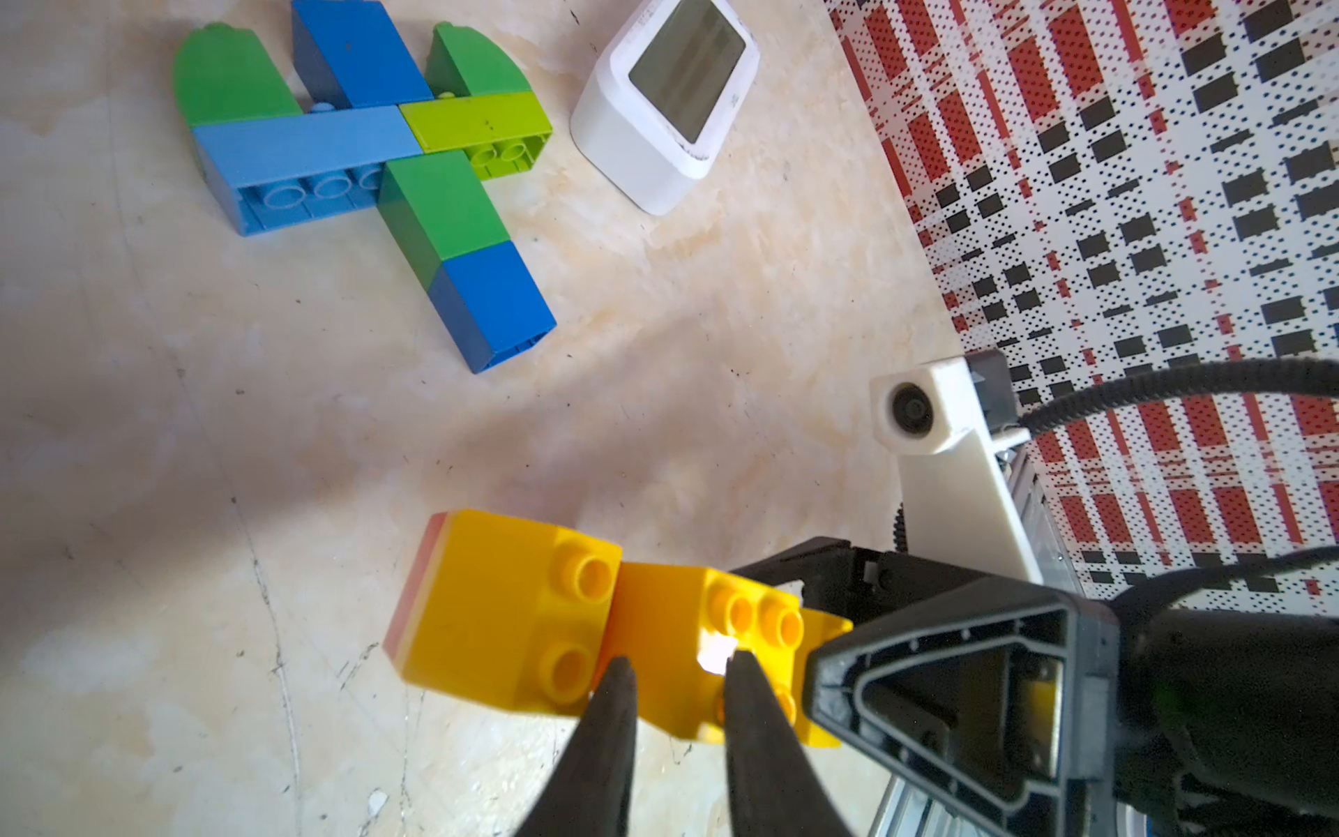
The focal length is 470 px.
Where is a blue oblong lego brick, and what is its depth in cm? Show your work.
Pixel: (258, 152)
Opposite edges: (304, 114), (312, 174)
Apparent span = √((312 − 304)² + (174 − 114)²) = 61 px
Actual span ≈ 2.0 cm
Depth = focal length × actual span ÷ apparent span = 470 × 2.0 ÷ 61 = 15.4 cm
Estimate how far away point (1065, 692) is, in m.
0.122
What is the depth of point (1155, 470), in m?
0.518
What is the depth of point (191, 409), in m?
0.156
